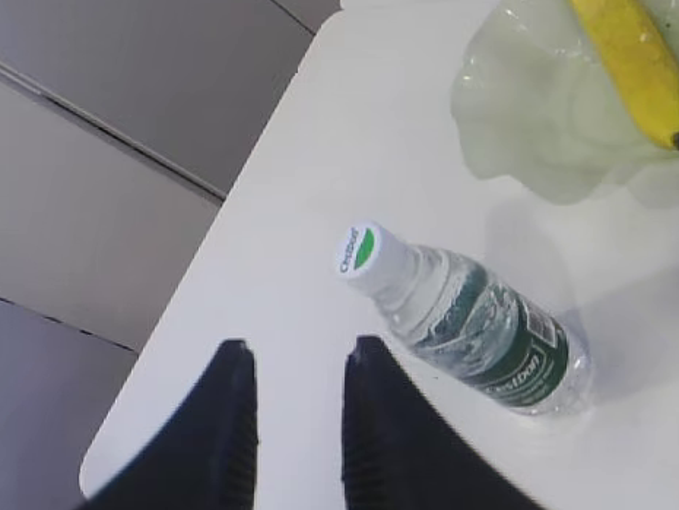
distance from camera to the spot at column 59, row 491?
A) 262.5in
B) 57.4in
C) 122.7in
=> B
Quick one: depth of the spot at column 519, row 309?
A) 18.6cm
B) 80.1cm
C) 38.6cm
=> C
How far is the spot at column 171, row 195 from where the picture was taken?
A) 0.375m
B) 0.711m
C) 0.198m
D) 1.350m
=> D
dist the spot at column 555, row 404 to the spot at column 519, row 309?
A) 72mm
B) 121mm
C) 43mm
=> A
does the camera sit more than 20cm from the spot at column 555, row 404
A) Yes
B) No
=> A
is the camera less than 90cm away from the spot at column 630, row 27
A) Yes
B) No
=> A
